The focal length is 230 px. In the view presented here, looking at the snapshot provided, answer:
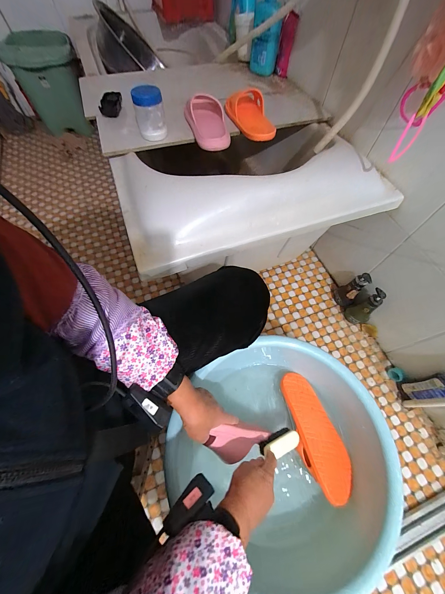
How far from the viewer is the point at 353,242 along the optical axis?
82.6 cm

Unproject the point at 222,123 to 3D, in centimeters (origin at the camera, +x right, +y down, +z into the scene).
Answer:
(0.0, -51.2, 68.0)

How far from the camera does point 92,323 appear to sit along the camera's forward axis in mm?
290

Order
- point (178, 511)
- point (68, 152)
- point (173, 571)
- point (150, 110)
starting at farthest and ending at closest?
point (68, 152)
point (150, 110)
point (178, 511)
point (173, 571)

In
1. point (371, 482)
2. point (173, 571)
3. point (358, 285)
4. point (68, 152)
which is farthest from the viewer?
point (68, 152)

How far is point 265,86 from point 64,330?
101.6 centimetres

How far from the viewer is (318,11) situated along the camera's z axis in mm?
593

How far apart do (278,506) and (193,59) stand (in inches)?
62.10

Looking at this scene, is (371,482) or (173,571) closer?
(173,571)

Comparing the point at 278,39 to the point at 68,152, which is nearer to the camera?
the point at 278,39

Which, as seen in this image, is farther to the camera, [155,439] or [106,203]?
[155,439]

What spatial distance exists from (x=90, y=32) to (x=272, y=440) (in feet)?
5.270

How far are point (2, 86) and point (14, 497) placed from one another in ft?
5.908

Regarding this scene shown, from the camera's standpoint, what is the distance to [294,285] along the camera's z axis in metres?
0.965

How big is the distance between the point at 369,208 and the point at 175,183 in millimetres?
468

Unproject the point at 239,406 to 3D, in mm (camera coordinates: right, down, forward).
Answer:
(44, 282, 595)

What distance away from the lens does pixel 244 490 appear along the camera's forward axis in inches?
13.03

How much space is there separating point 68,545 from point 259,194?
0.585m

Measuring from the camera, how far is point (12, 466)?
0.460 feet

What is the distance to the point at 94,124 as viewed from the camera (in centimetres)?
71.3

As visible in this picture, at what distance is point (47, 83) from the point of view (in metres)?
1.103

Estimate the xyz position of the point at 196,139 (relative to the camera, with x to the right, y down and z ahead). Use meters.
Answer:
(-0.069, -0.411, 0.602)

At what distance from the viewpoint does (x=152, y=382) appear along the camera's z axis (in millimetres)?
334
